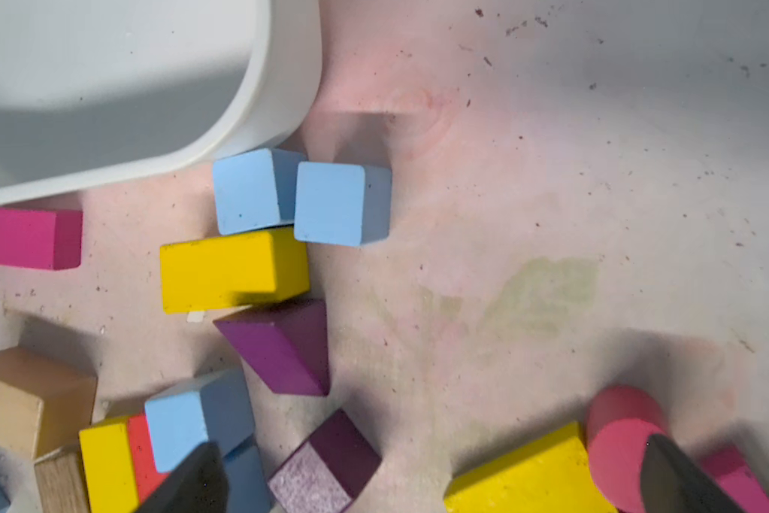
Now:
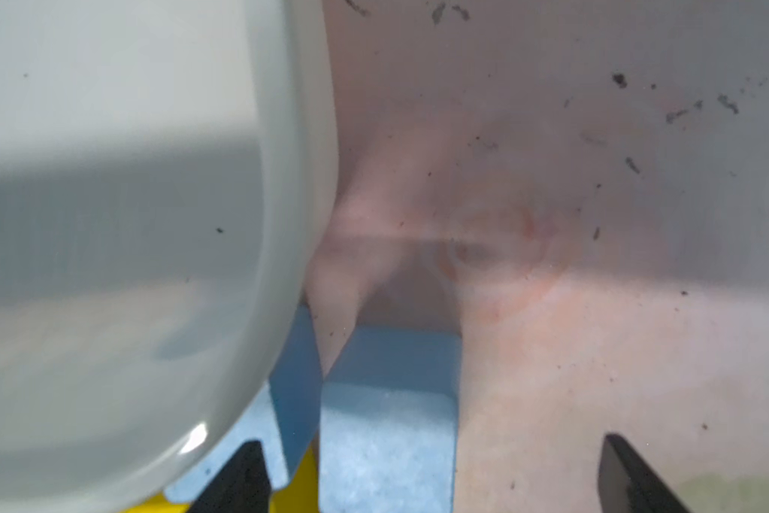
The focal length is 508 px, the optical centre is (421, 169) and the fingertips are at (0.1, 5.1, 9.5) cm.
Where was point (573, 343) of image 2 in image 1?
[456, 172]
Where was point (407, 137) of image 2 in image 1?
[363, 53]
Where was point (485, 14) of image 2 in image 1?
out of view
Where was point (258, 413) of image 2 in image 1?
[266, 176]
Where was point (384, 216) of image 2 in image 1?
[349, 99]
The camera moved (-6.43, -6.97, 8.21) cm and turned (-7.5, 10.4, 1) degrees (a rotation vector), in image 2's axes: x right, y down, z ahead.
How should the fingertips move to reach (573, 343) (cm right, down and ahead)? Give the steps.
Match in image 1: (456, 172)
Lens distortion: small
Without the rotation = (456, 172) rotated by (7.5, -10.4, -1) degrees = (363, 105)
Parallax in y = 105 - 343 = -238 px
Pixels from centre = 105 - 169 = -64 px
Depth = (focal length * move down - pixels from centre * move ahead) / parallax = (508 * (-6.97) - (-64) * 8.21) / (-238) = (-3540.76 - (-525.44)) / (-238) = -3015.32 / (-238) = 12.7 cm
Right of the camera ~ 3.8 cm
Down from the camera ~ 4.0 cm
From the fingertips = (right, down, depth) - fingertips = (3.8, 4.0, 12.7) - (0.1, 5.1, 9.5) = (3.7, -1.1, 3.2) cm
Would the fingertips close on that exact spot? no
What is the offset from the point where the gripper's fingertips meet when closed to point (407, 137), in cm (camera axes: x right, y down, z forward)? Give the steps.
Match in image 1: (363, 53)
Lens distortion: small
Without the rotation = (363, 53) rotated by (7.5, -10.4, -1) degrees = (259, -24)
Parallax in y = -24 - 137 = -161 px
Pixels from centre = -24 - 169 = -193 px
Depth = (focal length * move down - pixels from centre * move ahead) / parallax = (508 * (-6.97) - (-193) * 8.21) / (-161) = (-3540.76 - (-1584.53)) / (-161) = -1956.23 / (-161) = 12.2 cm
Right of the camera = (x - centre x) * depth / focal length = (407 - 421) * 12.2 / 508 = -0.3 cm
Down from the camera = (y - centre y) * depth / focal length = (137 - 169) * 12.2 / 508 = -0.8 cm
From the fingertips = (right, down, depth) - fingertips = (-0.3, -0.8, 12.2) - (0.1, 5.1, 9.5) = (-0.4, -5.9, 2.7) cm
Would the fingertips close on that exact spot? no
